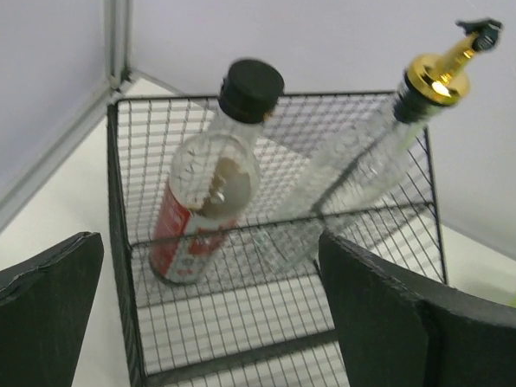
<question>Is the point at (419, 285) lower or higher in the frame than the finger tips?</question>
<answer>lower</answer>
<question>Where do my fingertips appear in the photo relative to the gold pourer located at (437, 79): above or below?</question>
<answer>below</answer>
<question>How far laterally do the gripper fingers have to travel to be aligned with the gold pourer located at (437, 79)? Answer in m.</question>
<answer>right by 0.127 m</answer>
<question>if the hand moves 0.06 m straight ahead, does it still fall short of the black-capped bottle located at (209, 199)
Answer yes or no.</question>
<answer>yes</answer>
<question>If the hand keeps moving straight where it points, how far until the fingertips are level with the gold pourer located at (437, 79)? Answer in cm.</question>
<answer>10.2 cm</answer>
